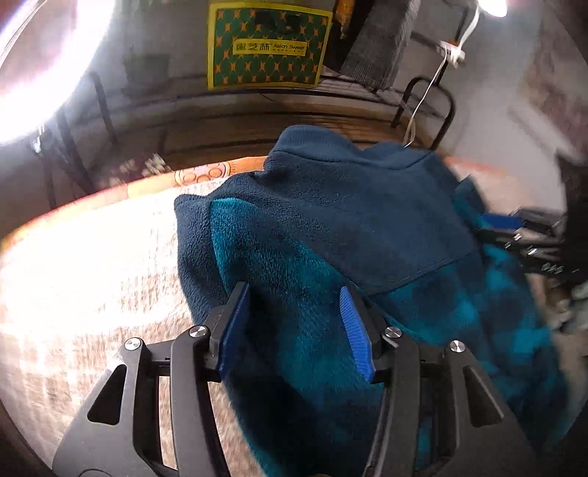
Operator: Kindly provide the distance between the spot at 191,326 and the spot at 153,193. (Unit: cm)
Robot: ~11.5 centimeters
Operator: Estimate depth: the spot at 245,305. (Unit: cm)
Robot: The depth is 10.2 centimeters.
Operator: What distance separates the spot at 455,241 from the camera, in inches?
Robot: It's about 6.4 inches away.
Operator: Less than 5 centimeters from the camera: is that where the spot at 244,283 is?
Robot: No.
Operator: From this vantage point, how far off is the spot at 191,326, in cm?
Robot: I'd estimate 11.1 centimeters.
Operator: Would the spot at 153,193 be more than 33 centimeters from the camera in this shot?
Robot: No.
